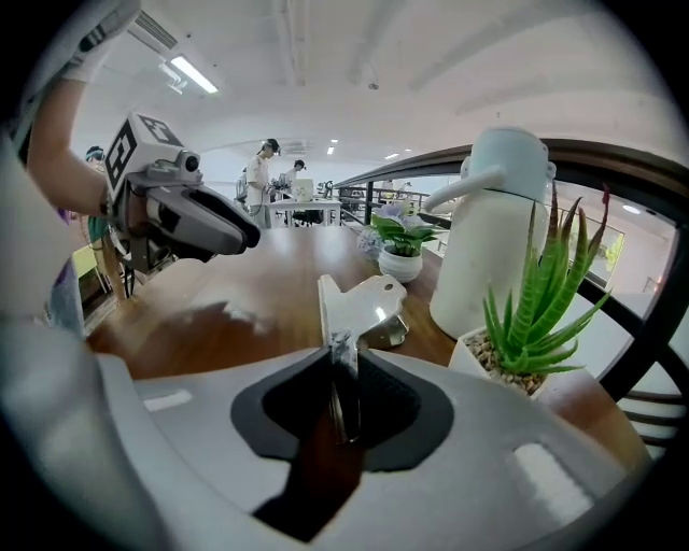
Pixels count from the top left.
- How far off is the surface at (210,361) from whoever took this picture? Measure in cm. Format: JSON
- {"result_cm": 10.1}
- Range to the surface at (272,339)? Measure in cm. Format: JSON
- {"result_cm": 13.1}
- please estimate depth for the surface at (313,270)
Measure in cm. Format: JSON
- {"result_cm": 25.7}
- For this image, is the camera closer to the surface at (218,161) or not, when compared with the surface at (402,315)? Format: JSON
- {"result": false}
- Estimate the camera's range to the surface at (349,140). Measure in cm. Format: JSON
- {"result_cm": 314.0}
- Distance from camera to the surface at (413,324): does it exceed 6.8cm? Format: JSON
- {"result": true}
